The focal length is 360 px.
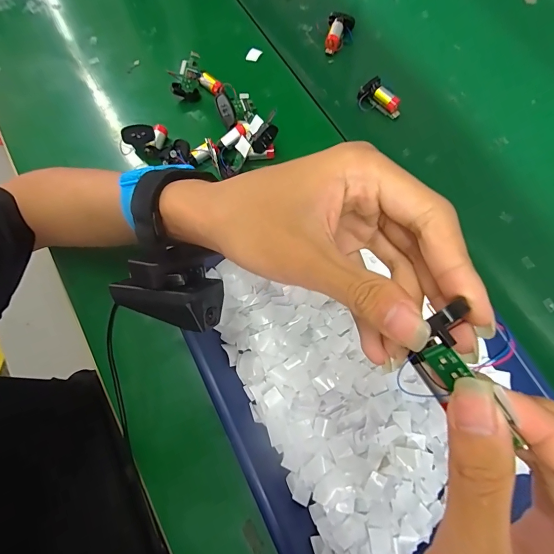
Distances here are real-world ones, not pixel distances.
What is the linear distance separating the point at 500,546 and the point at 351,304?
9.1 cm

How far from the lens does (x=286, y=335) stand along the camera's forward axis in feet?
1.08

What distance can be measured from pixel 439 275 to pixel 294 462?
0.763 ft

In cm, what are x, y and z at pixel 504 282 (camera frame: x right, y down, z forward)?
(23.0, 0.5, 35.7)

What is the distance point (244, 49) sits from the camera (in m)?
0.45

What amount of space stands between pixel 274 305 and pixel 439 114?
0.977ft

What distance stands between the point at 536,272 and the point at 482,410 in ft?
1.01

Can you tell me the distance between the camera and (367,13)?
0.45 metres

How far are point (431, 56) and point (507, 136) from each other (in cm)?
14.2

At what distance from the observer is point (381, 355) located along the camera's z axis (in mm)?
160

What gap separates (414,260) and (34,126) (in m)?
0.49

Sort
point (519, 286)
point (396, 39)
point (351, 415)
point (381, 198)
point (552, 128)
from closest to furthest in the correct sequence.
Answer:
1. point (381, 198)
2. point (351, 415)
3. point (519, 286)
4. point (552, 128)
5. point (396, 39)

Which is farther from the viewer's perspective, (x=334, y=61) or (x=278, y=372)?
(x=334, y=61)

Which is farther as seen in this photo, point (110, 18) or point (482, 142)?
point (110, 18)

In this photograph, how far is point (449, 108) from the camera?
41.5cm

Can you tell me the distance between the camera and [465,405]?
0.12m

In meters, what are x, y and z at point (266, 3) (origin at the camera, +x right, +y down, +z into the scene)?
(-0.015, -0.389, 0.505)

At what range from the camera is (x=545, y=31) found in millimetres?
436

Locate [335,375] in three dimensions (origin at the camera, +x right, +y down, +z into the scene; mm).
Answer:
(51, 86, 312)

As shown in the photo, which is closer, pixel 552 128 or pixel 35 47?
pixel 552 128

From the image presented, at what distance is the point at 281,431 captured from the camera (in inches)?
12.18

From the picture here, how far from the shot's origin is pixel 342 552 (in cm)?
28.0

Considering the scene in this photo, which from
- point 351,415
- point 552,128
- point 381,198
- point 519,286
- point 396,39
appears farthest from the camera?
point 396,39
